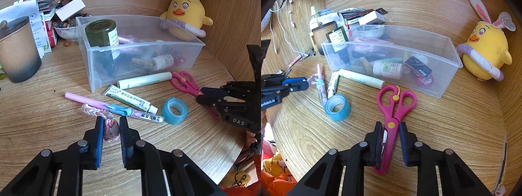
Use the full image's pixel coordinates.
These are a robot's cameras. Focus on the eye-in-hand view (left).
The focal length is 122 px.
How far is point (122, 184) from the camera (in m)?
0.105
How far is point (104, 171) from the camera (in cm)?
11.5
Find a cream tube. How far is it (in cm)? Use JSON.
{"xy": [143, 80], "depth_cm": 19.6}
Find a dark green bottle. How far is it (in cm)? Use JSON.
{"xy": [102, 33], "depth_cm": 13.4}
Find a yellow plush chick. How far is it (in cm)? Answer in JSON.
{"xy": [185, 15], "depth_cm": 28.0}
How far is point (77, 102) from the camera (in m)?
0.178
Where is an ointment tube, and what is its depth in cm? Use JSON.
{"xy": [130, 99], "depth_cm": 17.0}
